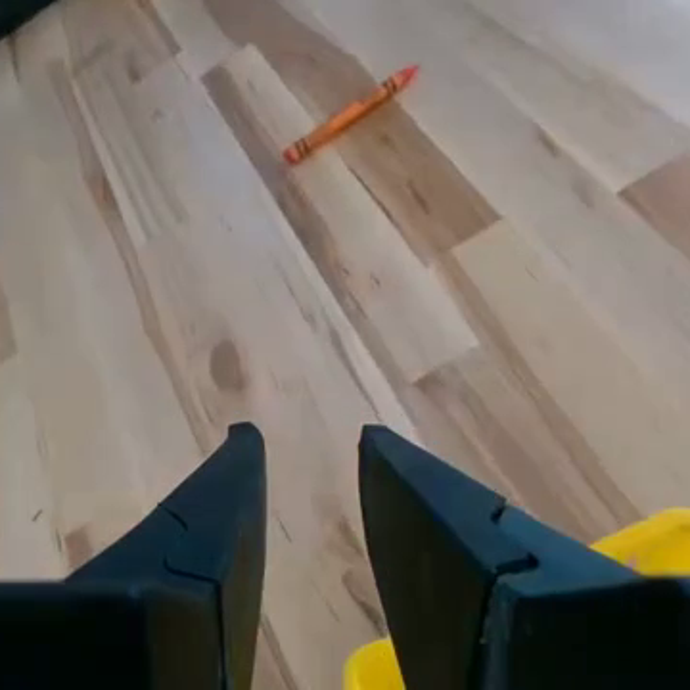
the orange-red crayon horizontal side vs hand: Right.
the orange-red crayon approach depth from fingertips: 11.2 in.
Camera frame vertical offset sign from the gripper's centerline for the orange-red crayon: Up.
